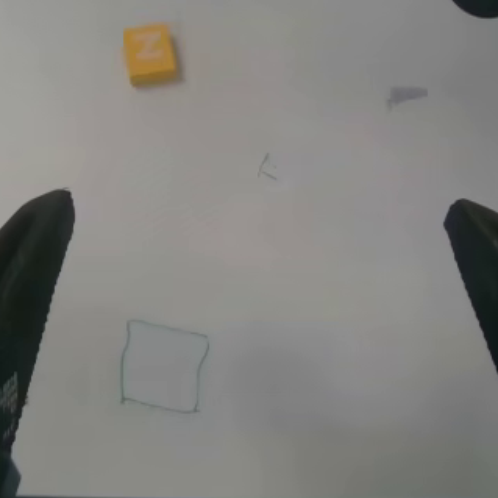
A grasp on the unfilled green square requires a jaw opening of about 0.05 meters.
